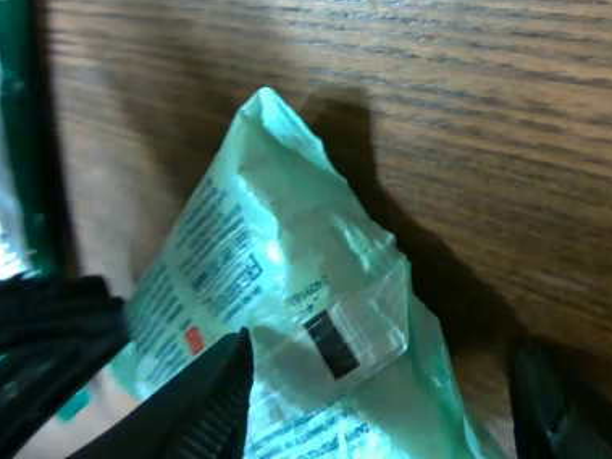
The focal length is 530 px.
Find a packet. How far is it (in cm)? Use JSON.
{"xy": [280, 264], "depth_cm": 9.1}
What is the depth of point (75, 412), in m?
0.225
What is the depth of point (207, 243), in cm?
10.2
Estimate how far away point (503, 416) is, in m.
0.103
